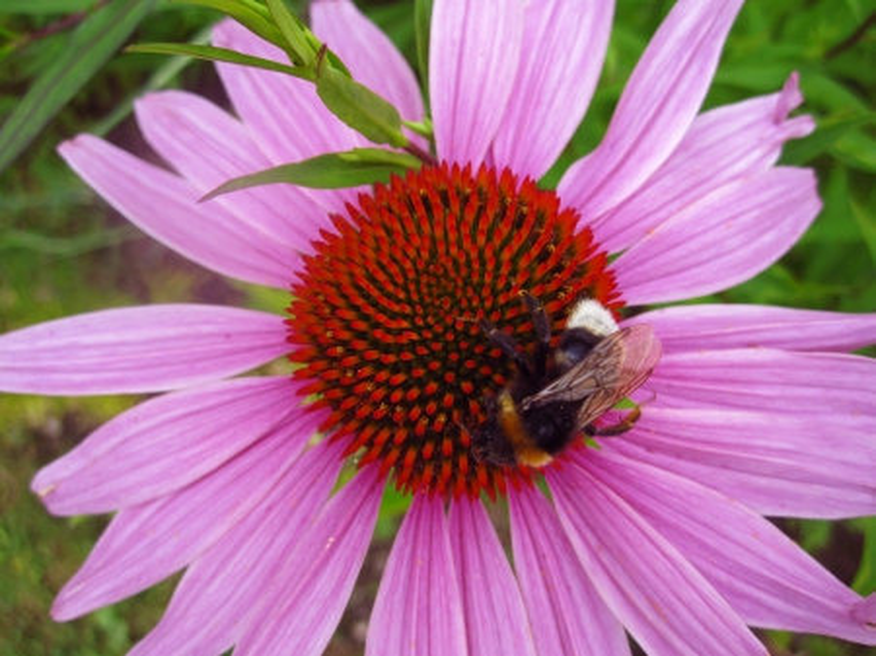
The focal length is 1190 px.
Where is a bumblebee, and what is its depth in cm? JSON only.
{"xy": [563, 384], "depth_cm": 10.9}
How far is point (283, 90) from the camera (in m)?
0.131
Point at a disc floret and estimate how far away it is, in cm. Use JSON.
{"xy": [431, 312], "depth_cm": 11.8}
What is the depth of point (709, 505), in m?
0.114
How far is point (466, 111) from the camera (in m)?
0.128
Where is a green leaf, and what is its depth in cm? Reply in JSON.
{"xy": [328, 172], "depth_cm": 10.7}
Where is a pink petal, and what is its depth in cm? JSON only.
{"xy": [166, 444], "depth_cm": 12.1}
